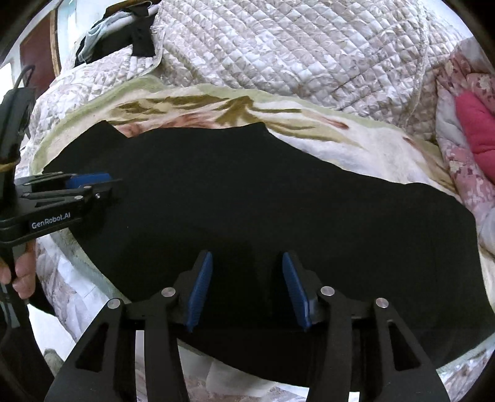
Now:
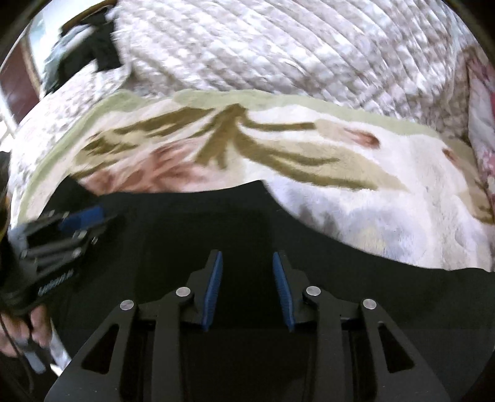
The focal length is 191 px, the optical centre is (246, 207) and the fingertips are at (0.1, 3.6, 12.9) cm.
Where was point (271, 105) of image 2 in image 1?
[271, 100]
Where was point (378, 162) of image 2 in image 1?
[345, 134]
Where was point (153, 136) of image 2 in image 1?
[179, 108]
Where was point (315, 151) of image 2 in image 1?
[299, 123]
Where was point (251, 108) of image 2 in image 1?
[256, 100]
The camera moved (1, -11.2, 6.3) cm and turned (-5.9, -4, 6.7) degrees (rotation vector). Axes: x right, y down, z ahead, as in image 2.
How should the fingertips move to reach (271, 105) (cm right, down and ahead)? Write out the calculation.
Same point in image 1: (271, 100)
Lens distortion: too large to triangulate
Depth by eye: about 27.1 cm
Right of the camera: about 4.0 cm
Down from the camera: about -16.3 cm
From the fingertips = (right, down, depth) - fingertips = (4.0, -16.3, 27.1) - (0.1, 3.6, 12.9) = (3.9, -19.9, 14.2) cm
Would the fingertips close on that exact spot? no
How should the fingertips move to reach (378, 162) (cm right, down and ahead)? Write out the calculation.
Same point in image 1: (345, 134)
Lens distortion: too large to triangulate
Depth by eye: about 17.3 cm
Right of the camera: about 15.0 cm
Down from the camera: about -5.1 cm
From the fingertips = (right, down, depth) - fingertips = (15.0, -5.1, 17.3) - (0.1, 3.6, 12.9) = (14.9, -8.7, 4.4) cm
Would the fingertips close on that exact spot? no
